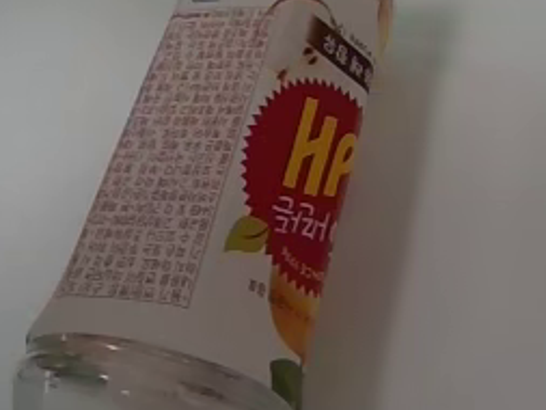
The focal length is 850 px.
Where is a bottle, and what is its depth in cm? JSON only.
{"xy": [173, 357], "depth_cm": 17.9}
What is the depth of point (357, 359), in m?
0.23
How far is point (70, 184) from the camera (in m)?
0.30
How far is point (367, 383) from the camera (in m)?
0.23
